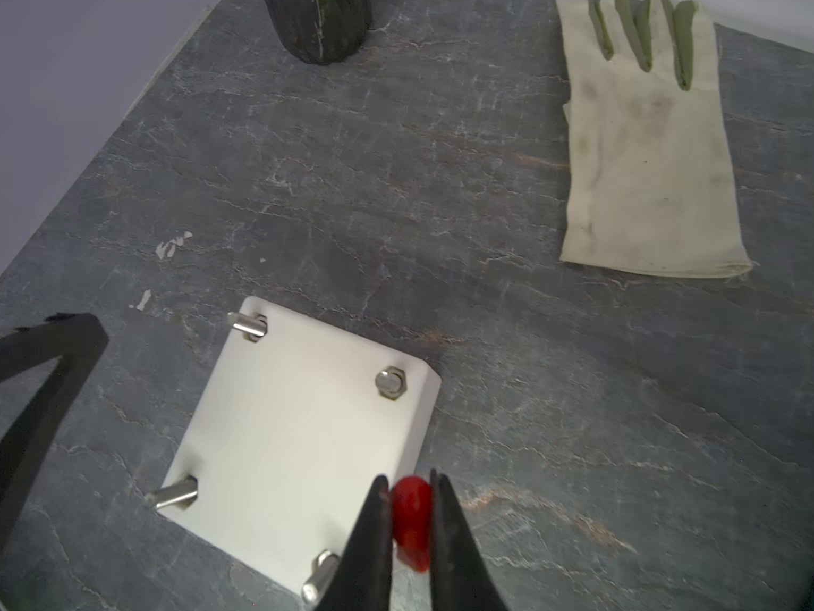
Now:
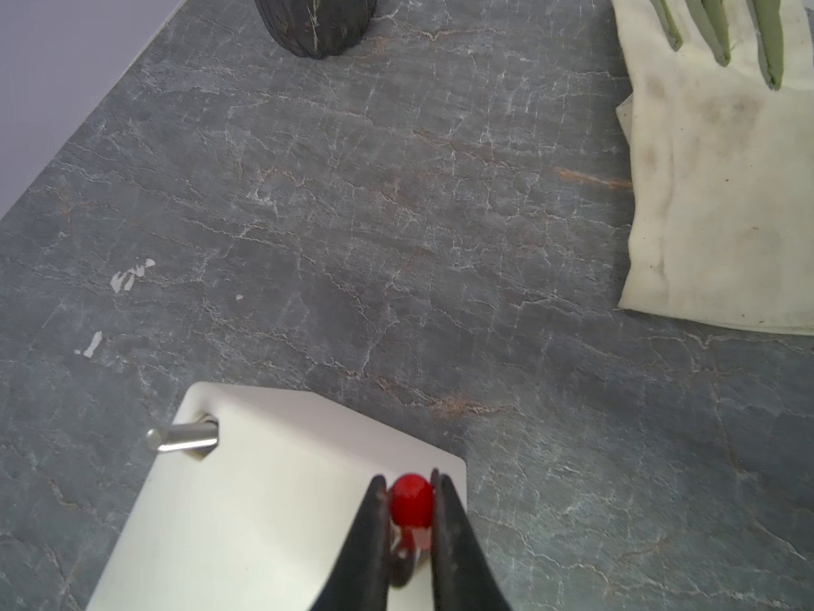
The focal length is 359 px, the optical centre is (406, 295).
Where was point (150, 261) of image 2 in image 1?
[188, 233]
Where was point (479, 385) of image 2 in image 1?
[452, 322]
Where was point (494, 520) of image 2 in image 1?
[462, 419]
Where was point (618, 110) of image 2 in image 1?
[564, 107]
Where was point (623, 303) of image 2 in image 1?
[562, 257]
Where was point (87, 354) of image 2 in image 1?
[140, 307]
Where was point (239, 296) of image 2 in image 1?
[262, 259]
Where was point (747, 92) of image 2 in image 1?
[664, 93]
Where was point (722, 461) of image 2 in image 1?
[632, 371]
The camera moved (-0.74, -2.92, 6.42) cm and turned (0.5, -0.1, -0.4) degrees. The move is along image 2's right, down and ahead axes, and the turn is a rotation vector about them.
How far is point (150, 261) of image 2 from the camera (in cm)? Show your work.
Same point in image 1: (188, 233)
Lens distortion: small
Corrected for the turn = (188, 233) rotated by (-0.5, 0.1, 0.4) degrees = (190, 235)
Disparity in x = 190 - 150 = 40 px
Pixels from centre = 190 - 406 = -216 px
Depth = (focal length * move right - pixels from centre * move ahead) / disparity = (359 * (-0.74) - (-216) * 6.42) / 40 = (-265.66 - (-1386.72)) / 40 = 1121.06 / 40 = 28.0 cm
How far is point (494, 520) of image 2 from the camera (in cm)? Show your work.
Same point in image 1: (462, 419)
Lens distortion: small, but non-square pixels can throw off triangulation
Depth: about 20.1 cm
